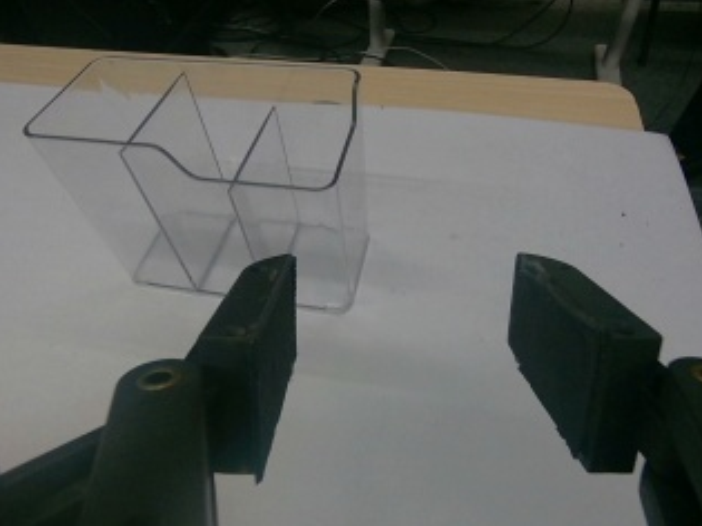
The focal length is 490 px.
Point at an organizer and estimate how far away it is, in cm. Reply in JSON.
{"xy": [201, 154], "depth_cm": 24.9}
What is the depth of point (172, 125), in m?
0.225
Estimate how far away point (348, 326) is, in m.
0.246
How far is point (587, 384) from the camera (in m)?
0.073
